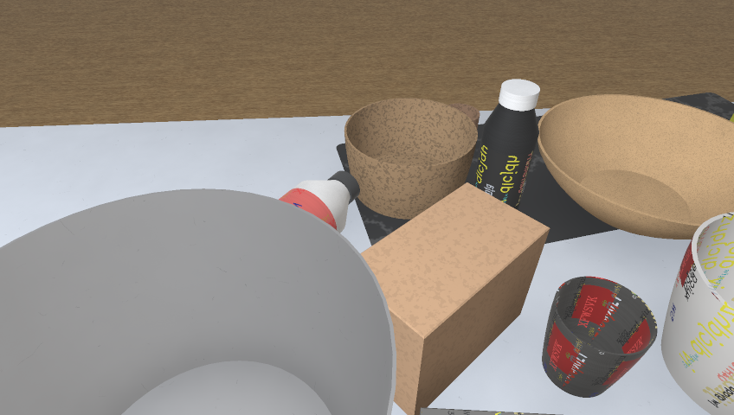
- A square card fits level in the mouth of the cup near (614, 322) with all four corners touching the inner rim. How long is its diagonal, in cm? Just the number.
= 5.6
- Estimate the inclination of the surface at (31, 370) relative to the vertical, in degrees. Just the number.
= 10
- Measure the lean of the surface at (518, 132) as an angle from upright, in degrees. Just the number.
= 22
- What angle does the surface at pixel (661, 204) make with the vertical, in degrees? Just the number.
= 90
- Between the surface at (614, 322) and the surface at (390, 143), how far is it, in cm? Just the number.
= 28.5
